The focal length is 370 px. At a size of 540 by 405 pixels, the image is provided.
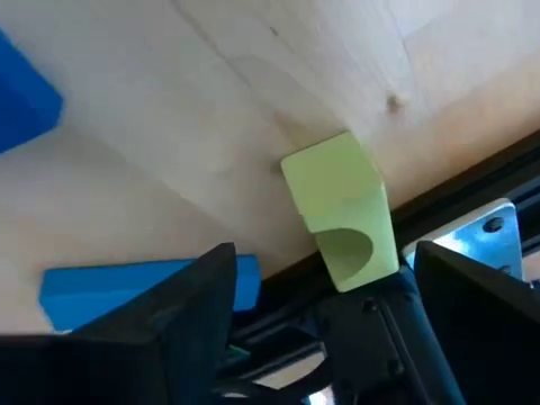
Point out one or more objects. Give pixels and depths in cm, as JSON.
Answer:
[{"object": "light green block", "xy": [343, 212], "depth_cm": 11.2}]

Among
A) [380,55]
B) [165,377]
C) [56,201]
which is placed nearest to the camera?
[165,377]

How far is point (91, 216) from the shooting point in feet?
0.445

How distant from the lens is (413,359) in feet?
0.475

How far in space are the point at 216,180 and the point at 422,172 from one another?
0.085m

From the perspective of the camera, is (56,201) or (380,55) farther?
(56,201)

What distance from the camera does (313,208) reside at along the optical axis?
0.371 feet

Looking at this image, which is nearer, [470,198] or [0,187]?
[0,187]

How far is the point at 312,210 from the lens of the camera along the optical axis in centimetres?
11.3

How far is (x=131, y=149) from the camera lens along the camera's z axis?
0.117 metres

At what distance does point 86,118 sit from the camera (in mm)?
106

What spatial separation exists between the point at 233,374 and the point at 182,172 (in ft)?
0.467

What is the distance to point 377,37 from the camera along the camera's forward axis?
0.337 feet

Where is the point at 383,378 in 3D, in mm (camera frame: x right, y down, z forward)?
(44, 69, 139)

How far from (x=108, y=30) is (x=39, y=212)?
0.072 metres

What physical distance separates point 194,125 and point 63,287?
9.3 cm

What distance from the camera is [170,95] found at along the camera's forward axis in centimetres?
10.5

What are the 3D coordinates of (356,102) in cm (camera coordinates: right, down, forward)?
(2.8, -3.3, 11.8)
